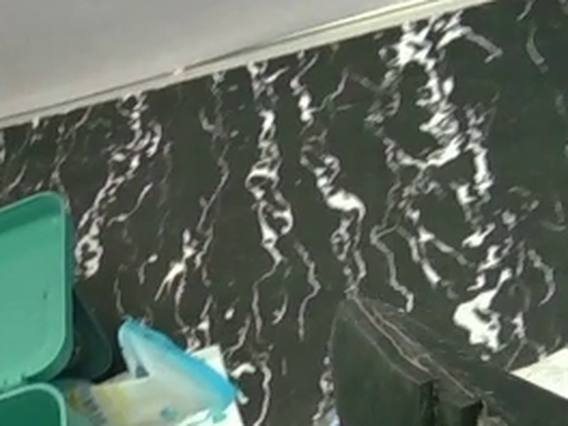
Which one is closer up, the spot at pixel (304, 80) or the spot at pixel (508, 233)?
A) the spot at pixel (508, 233)
B) the spot at pixel (304, 80)

A)

which is nearer, the spot at pixel (35, 289) or the spot at pixel (480, 69)
A) the spot at pixel (480, 69)
B) the spot at pixel (35, 289)

B)

What's the depth to the spot at pixel (63, 265)?
A) 32.1 centimeters
B) 56.4 centimeters

B)

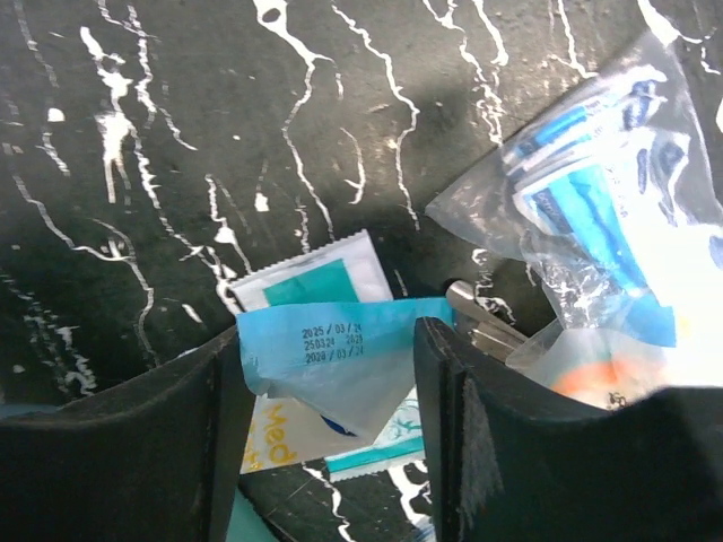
Which one is closer up, the spot at pixel (409, 84) or the spot at pixel (322, 342)?
A) the spot at pixel (322, 342)
B) the spot at pixel (409, 84)

A)

which is nearer, the spot at pixel (255, 128) or the spot at pixel (297, 357)
A) the spot at pixel (255, 128)
B) the spot at pixel (297, 357)

B)

What's the depth to the spot at pixel (434, 297)?
A) 31.5 centimeters
B) 9.0 centimeters
C) 16.8 centimeters

C)

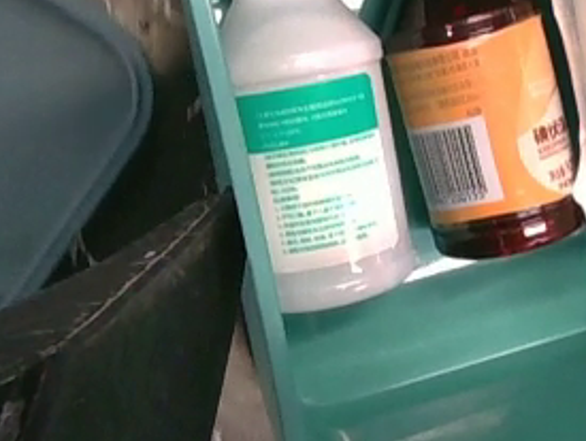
Which one is closer up, the spot at pixel (90, 237) or the spot at pixel (529, 86)?
A) the spot at pixel (529, 86)
B) the spot at pixel (90, 237)

A)

which is nearer, the spot at pixel (454, 290) or the spot at pixel (465, 111)
A) the spot at pixel (454, 290)
B) the spot at pixel (465, 111)

B)

What's the depth to the spot at pixel (267, 84)?
A) 39.9 centimeters
B) 19.5 centimeters
C) 9.6 centimeters
D) 4.7 centimeters

B)

